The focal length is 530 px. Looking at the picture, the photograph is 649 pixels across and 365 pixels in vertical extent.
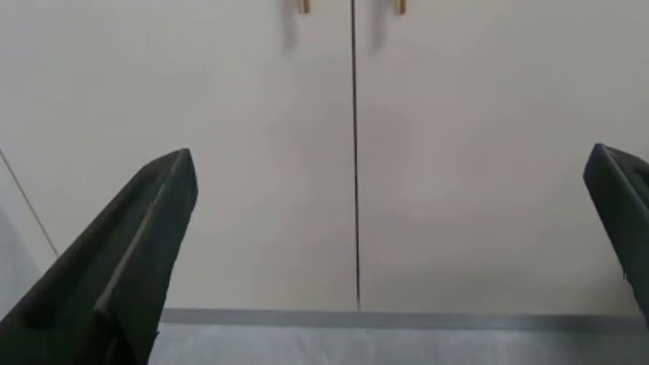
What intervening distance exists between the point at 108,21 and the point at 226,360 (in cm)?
54.2

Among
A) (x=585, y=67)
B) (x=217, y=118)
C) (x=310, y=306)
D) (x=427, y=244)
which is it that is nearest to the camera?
(x=585, y=67)

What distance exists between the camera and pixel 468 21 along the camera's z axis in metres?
0.480

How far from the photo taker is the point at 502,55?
49.8cm

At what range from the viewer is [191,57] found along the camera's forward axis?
0.527 metres

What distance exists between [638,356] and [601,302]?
0.509 feet

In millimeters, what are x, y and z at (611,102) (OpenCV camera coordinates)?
(295, -82, 519)

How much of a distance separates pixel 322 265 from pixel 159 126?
10.87 inches

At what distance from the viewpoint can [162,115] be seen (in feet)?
1.878

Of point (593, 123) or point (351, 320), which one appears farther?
point (351, 320)

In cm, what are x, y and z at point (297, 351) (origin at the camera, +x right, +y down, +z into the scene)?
(-3.9, 26.7, 83.8)

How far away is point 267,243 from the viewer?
0.687m

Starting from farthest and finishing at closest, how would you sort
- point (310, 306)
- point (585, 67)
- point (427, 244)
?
point (310, 306) → point (427, 244) → point (585, 67)

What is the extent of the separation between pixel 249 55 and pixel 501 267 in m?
0.425

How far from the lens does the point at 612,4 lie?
0.457m

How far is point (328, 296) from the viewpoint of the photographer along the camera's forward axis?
74.7 cm

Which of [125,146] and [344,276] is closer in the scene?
[125,146]

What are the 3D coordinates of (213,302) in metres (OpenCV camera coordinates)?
(-0.155, 0.173, 0.768)

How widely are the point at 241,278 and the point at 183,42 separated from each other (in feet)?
1.128

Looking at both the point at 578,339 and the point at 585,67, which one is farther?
the point at 578,339

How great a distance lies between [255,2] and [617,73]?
355 millimetres

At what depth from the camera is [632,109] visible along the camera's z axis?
0.523 metres

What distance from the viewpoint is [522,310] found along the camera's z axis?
745mm
